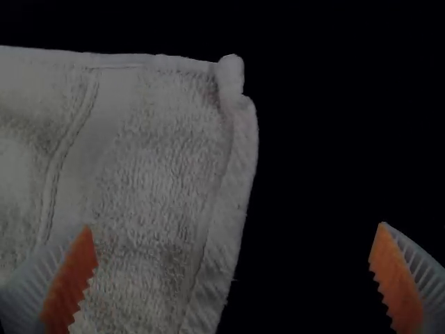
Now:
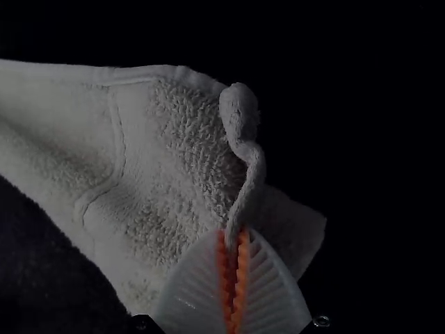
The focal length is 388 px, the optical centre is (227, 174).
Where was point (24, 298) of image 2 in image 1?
out of view
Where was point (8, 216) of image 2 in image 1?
out of view
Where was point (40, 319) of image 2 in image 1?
out of view
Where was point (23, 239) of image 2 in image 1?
out of view
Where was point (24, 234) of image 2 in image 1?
out of view
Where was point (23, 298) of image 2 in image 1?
out of view
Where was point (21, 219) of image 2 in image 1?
out of view
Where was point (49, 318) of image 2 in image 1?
out of view
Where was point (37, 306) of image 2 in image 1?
out of view
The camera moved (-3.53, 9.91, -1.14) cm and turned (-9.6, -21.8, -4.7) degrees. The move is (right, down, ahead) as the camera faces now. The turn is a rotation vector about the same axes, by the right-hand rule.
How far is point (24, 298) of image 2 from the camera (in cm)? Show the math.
Same point in image 1: out of view, so can't triangulate
Depth by eye ≈ 25.5 cm
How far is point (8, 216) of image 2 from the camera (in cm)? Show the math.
Same point in image 1: out of view, so can't triangulate
Depth by eye ≈ 28.0 cm
